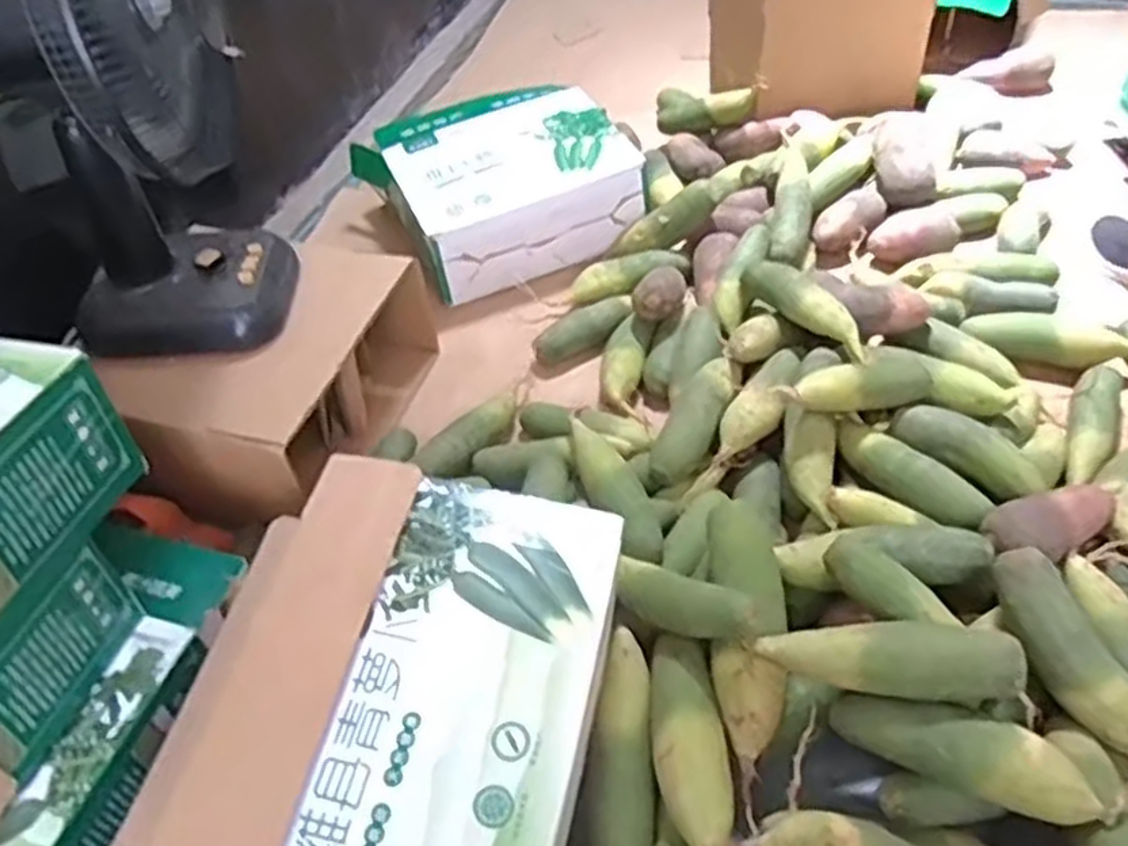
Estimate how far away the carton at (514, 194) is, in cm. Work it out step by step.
Opposite edges: (400, 222), (635, 144)
Real size ≈ 40.1 cm
Size in the image = √((635 - 400)² + (222 - 144)²) = 248 px
Focal length ≈ 860 px
Depth = focal length · real size / size in the image = 860 · 40.1 / 248 = 139.1 cm
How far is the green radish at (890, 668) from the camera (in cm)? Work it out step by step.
Opposite edges: (754, 643), (1028, 671)
Real size ≈ 22.8 cm
Size in the image = √((1028 - 754)² + (671 - 643)²) = 275 px
Depth = focal length · real size / size in the image = 860 · 22.8 / 275 = 71.3 cm
